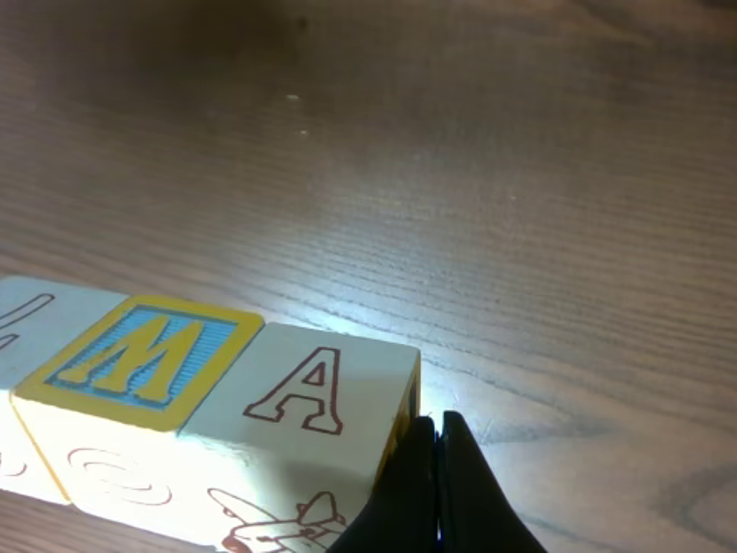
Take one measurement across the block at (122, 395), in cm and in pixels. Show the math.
Actual size ≈ 4.5 cm
Edge pixels: (78, 506), (162, 298)
Size in the image = √((162 − 78)² + (506 − 298)²) = 224 px
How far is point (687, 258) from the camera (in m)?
0.233
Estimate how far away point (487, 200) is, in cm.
24.0
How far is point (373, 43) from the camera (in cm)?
23.6
